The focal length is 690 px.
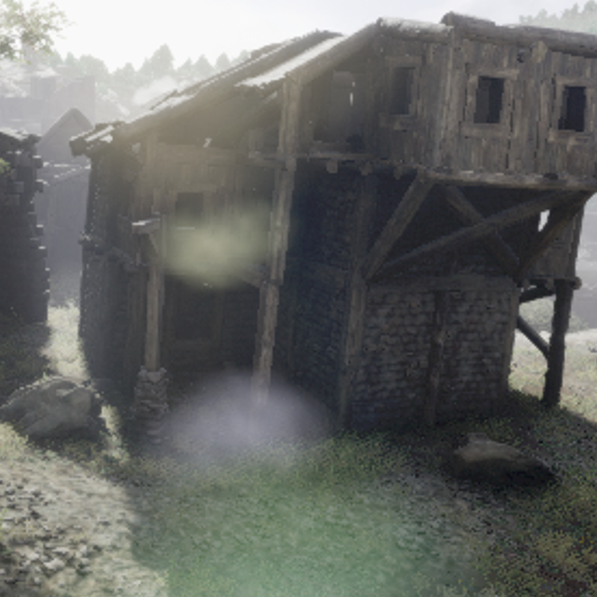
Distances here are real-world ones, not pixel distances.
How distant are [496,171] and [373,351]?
514cm

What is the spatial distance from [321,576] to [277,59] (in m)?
12.2

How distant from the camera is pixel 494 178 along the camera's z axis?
15.4 meters

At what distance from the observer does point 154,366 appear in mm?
15509

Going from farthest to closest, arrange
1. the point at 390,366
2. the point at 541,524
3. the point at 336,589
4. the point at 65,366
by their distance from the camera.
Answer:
the point at 65,366, the point at 390,366, the point at 541,524, the point at 336,589

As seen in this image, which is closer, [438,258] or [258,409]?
[258,409]

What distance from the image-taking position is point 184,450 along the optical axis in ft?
51.2

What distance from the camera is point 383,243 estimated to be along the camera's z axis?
16121 mm

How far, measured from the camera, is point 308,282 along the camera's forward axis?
1892 cm

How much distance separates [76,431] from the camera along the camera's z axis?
14873mm

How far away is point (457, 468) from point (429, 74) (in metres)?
8.47

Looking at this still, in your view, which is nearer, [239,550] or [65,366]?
[239,550]

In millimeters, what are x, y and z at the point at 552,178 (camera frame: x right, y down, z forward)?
(5452, -2595, 15852)

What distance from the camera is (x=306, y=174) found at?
61.3 feet

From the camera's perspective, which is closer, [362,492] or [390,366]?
[362,492]

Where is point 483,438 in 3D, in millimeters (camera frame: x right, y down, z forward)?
(4052, 3120, 15824)

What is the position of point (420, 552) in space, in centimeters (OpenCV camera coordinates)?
(217, 462, 1270)

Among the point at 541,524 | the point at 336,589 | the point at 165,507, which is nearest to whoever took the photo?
the point at 336,589

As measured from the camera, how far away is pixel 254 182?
1804 centimetres

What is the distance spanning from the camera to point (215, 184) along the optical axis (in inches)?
687

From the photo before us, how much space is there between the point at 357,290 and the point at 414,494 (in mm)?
4942

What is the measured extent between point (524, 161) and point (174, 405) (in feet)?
33.0

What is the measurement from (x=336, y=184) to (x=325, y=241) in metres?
1.46
